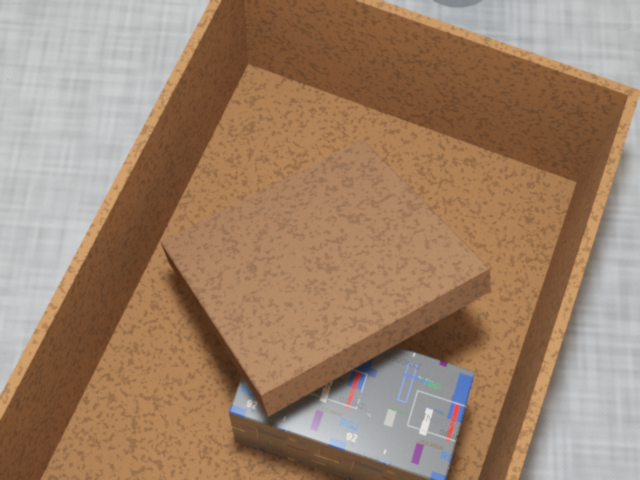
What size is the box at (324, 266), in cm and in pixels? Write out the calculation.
True size ≈ 14.2 cm
Endpoints: (212, 330), (429, 207)
Apparent size = √((429 - 212)² + (330 - 207)²) = 249 px
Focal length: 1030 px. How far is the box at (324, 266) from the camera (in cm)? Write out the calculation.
Distance = focal length × true size / apparent size = 1030 × 14.2 / 249 = 58.7 cm
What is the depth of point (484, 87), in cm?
65.7
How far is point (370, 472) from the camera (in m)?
0.589
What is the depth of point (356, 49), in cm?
67.4
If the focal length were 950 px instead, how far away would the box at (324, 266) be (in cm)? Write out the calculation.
Distance = focal length × true size / apparent size = 950 × 14.2 / 249 = 54.2 cm
